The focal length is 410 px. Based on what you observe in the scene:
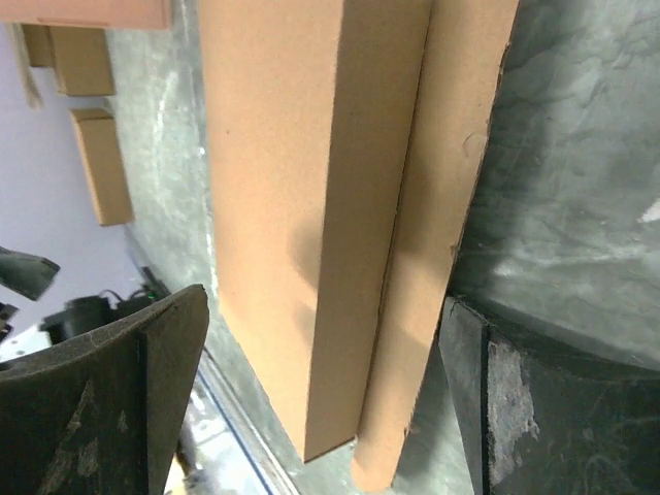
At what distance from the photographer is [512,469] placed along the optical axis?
84 millimetres

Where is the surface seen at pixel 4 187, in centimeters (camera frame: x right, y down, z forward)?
(-58.2, -10.0, 70.0)

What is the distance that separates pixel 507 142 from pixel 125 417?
122mm

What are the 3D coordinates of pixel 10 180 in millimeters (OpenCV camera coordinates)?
(-572, -111, 702)

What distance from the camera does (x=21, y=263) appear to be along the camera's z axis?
0.284 m

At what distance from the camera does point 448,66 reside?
0.372 feet

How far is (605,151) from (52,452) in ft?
0.429

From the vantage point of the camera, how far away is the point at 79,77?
54.6 centimetres

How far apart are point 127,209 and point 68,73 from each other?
0.237m

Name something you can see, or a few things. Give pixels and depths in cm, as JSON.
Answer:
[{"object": "box", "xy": [278, 206], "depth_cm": 16.1}]

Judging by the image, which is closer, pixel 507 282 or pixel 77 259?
pixel 507 282

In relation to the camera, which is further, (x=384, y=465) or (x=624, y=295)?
(x=384, y=465)

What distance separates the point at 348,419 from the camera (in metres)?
0.189

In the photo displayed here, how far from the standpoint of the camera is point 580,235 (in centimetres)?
10.7

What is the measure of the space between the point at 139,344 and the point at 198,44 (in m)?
0.258

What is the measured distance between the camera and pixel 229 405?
46.5cm

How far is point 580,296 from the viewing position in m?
0.111

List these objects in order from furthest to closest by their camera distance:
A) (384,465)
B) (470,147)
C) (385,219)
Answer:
(384,465) > (385,219) > (470,147)
